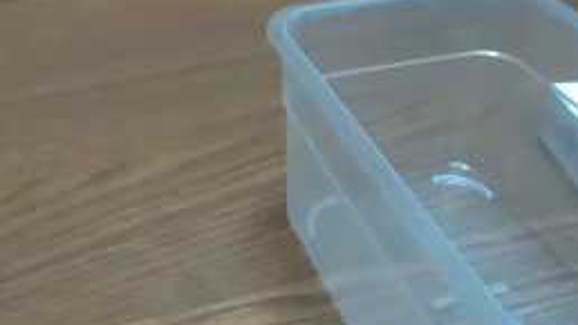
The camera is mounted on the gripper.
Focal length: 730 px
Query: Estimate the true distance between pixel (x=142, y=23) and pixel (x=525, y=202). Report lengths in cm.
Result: About 30.4 centimetres
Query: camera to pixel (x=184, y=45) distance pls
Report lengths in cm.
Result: About 50.9 centimetres
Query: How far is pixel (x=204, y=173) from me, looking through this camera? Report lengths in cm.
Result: About 39.2 centimetres
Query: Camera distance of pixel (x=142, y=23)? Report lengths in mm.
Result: About 536 millimetres
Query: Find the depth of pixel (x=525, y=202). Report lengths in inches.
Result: About 14.4 inches
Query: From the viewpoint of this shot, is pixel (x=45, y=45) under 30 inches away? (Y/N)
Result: Y
